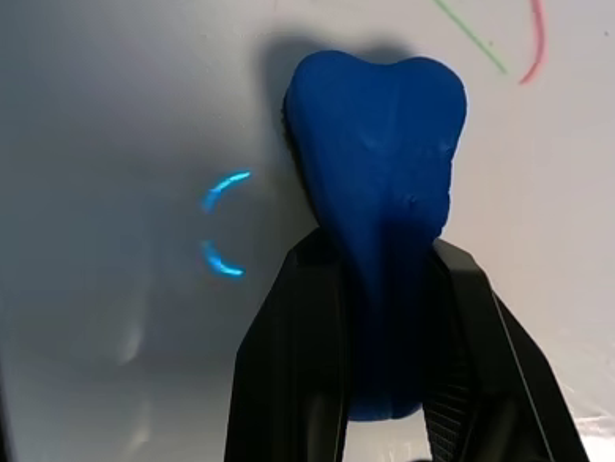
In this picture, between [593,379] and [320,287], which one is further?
[593,379]

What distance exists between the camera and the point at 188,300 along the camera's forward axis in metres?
0.16

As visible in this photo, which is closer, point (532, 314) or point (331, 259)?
point (331, 259)

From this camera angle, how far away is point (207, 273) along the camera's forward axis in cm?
15.9

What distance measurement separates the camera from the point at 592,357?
0.578 ft

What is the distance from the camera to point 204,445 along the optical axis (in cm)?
16.1

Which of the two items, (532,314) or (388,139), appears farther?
(532,314)

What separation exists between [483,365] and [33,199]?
0.11 meters

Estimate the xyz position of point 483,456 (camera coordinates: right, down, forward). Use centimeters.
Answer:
(2.7, 3.4, 9.2)

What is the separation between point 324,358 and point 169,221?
77mm

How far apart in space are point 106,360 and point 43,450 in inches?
1.04

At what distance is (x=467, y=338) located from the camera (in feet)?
0.32

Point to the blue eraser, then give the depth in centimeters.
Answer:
(377,150), 12.4 centimeters

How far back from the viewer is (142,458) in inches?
6.31

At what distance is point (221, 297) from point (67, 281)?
0.04 metres

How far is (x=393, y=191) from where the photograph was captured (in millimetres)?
123

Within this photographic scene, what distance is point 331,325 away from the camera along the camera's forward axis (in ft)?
0.33

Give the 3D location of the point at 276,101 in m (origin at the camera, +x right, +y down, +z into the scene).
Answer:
(-0.007, -0.033, 0.158)
